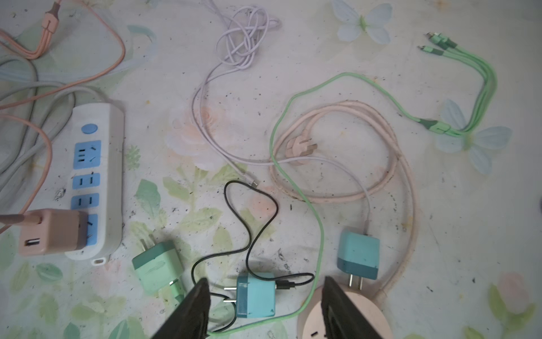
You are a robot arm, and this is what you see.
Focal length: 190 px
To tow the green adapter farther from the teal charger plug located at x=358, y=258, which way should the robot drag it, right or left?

Left

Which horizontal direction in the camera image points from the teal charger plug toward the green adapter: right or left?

Left

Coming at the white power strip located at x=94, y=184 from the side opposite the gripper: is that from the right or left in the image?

Left

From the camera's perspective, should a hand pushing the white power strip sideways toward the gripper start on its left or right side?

Left

